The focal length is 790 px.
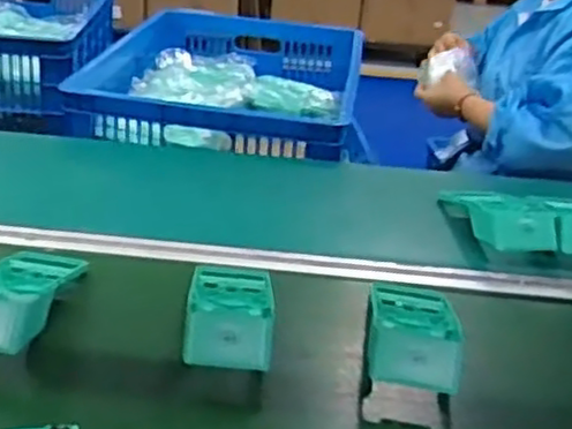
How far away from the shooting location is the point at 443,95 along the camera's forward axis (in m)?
1.640

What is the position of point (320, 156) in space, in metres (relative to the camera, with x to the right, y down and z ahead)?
(0.056, -0.097, 1.326)

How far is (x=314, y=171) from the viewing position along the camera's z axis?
1.323 m

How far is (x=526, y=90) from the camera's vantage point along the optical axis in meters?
1.524

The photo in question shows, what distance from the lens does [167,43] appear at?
1.904m

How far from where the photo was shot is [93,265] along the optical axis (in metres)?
0.882

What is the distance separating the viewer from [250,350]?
716 millimetres

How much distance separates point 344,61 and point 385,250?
87.8 centimetres

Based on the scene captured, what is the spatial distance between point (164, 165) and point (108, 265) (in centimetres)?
58.8

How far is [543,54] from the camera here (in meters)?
1.538

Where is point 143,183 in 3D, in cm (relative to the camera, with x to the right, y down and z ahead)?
(-27.2, -5.8, 148.8)

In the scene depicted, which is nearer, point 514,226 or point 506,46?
point 514,226

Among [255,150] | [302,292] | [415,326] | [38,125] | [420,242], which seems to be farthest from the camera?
[38,125]

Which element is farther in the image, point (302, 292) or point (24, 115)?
point (24, 115)

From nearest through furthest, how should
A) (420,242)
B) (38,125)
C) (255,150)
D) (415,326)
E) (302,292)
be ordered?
(415,326)
(302,292)
(420,242)
(255,150)
(38,125)

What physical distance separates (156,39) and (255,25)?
0.898ft

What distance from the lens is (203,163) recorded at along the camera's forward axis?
1.406m

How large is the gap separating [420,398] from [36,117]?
1216 millimetres

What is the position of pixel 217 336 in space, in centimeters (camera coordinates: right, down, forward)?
(-6.3, 11.1, 71.4)

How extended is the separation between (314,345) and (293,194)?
0.382 meters

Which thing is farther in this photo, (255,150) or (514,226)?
(255,150)

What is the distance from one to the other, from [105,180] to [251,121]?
0.360 meters

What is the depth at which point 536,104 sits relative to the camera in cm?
149.0
